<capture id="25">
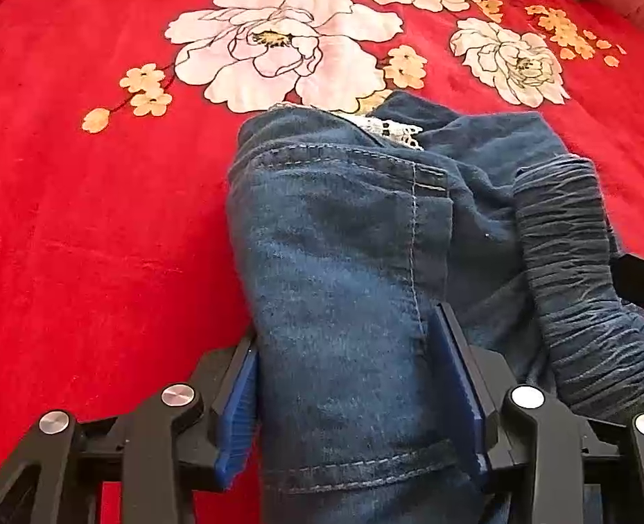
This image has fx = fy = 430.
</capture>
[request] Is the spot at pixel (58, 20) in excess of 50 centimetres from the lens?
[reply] No.
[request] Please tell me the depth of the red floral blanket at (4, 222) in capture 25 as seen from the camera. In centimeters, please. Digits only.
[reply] 16.6
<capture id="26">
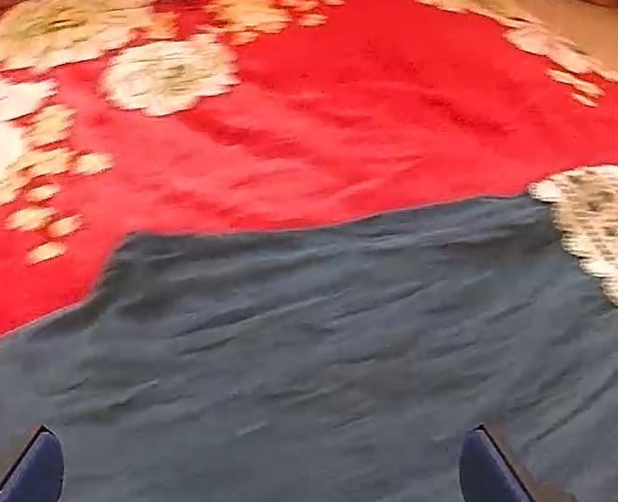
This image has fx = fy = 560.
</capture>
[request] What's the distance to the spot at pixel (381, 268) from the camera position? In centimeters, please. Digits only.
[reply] 27.2
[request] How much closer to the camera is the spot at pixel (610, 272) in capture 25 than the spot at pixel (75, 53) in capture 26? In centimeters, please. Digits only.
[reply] 32.1
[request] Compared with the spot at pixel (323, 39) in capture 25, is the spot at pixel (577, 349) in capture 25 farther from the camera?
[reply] No.
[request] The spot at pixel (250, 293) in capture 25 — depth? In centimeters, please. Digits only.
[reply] 11.4
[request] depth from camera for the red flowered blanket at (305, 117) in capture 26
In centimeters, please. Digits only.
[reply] 38.7
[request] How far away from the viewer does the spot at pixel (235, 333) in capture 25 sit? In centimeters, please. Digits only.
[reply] 15.8
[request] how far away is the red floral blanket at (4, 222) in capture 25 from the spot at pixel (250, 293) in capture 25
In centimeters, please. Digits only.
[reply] 14.8
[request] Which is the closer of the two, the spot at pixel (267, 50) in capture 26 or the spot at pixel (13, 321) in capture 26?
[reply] spot at pixel (13, 321) in capture 26
